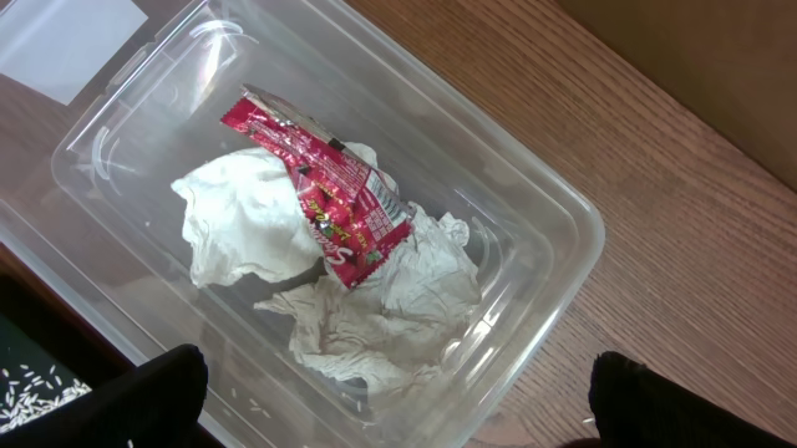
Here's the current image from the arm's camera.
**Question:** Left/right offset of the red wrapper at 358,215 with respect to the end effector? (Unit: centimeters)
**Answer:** Left: 2.5 cm

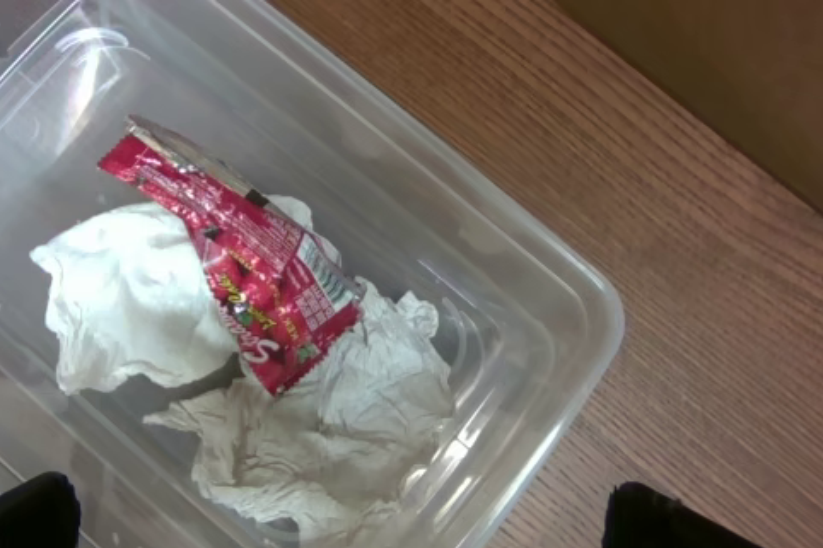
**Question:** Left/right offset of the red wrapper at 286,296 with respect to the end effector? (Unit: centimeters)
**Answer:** Left: 2.5 cm

